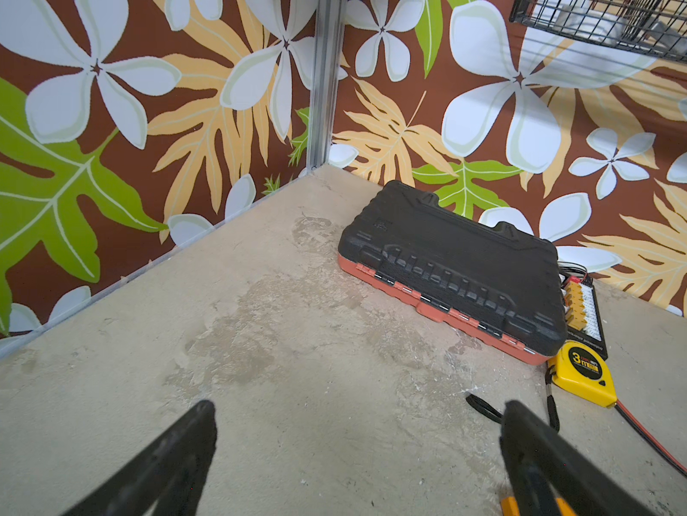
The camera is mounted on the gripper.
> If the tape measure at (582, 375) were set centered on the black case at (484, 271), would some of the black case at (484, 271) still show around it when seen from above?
Yes
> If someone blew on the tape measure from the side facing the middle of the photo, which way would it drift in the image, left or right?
Right
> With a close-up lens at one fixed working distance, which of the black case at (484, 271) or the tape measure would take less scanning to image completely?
The tape measure
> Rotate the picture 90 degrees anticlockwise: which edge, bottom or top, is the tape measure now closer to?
Top
